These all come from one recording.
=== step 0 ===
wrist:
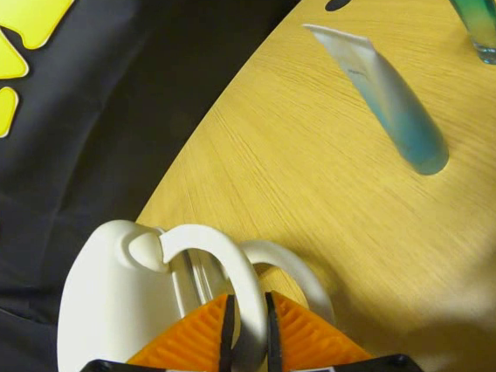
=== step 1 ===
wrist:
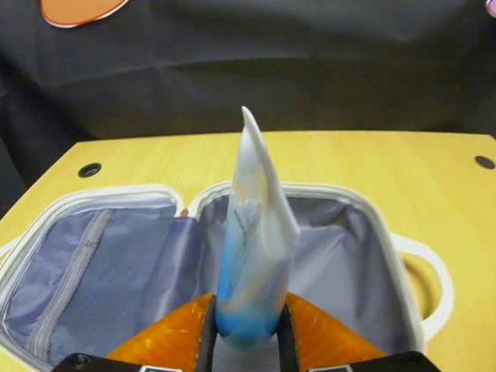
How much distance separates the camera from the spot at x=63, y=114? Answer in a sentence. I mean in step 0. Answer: Measured from the camera, the spot at x=63, y=114 is 38.9 centimeters away.
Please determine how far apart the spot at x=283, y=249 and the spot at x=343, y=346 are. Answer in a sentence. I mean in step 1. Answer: The real-world distance between the spot at x=283, y=249 and the spot at x=343, y=346 is approximately 5.0 centimeters.
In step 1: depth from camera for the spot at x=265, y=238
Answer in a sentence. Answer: The spot at x=265, y=238 has a depth from the camera of 9.3 centimeters.
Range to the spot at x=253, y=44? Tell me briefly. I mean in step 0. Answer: The depth of the spot at x=253, y=44 is 43.5 centimeters.
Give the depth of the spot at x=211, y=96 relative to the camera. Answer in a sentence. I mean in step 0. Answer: As far as I can tell, the spot at x=211, y=96 is 47.1 centimeters from the camera.
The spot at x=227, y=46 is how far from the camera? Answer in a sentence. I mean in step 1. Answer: The distance between the lens and the spot at x=227, y=46 is 43.1 centimeters.
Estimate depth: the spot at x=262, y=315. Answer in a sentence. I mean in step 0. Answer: Measured from the camera, the spot at x=262, y=315 is 10.7 centimeters away.
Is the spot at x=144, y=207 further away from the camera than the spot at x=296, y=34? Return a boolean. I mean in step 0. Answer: True
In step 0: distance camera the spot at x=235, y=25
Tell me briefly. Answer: The depth at the spot at x=235, y=25 is 40.0 centimeters.
